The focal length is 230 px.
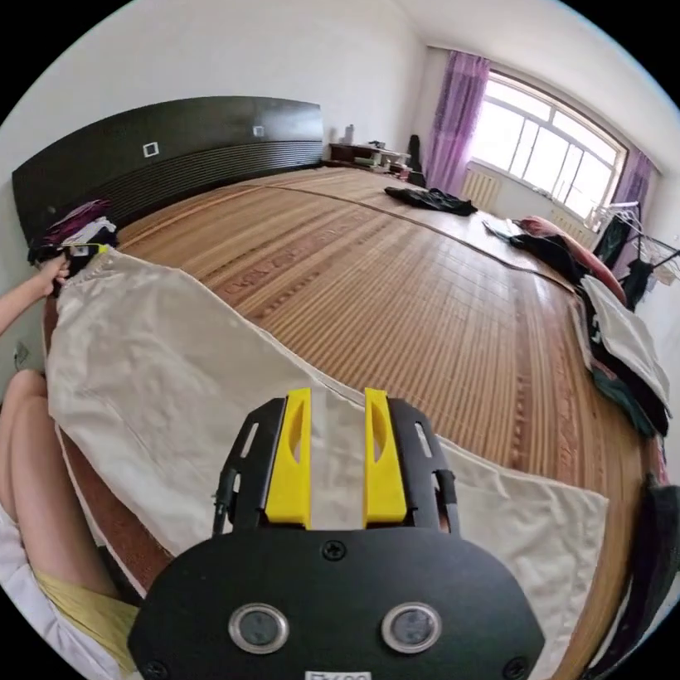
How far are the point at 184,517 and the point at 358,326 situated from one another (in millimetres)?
318

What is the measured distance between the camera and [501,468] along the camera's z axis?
0.21 meters

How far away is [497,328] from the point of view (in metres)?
0.38

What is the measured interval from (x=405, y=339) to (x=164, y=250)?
1.939 feet

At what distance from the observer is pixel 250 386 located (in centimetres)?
25.1

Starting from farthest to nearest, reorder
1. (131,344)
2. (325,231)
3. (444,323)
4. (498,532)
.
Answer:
(325,231)
(444,323)
(131,344)
(498,532)

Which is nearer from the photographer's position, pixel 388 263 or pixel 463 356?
pixel 463 356

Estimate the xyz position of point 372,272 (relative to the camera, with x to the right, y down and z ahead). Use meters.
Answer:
(0.064, -0.133, 0.449)

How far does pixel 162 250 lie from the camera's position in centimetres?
46.5

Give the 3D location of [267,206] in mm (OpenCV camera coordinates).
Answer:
(-227, -425, 664)

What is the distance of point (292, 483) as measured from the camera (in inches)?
2.53

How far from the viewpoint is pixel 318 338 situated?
0.32 metres

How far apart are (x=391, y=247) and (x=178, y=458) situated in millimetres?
566

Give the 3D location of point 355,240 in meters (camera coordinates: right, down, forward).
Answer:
(0.037, -0.241, 0.540)

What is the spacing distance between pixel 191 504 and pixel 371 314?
33.9 cm

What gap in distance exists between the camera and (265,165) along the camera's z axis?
1181 mm

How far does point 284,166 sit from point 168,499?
172.4 cm

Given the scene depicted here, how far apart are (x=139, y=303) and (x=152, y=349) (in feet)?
0.44

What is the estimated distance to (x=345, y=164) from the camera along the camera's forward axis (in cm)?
149.4

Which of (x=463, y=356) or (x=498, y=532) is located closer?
(x=498, y=532)

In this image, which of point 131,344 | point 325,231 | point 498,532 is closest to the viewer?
point 498,532

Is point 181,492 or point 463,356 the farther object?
point 463,356

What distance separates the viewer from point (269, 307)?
35.3 centimetres
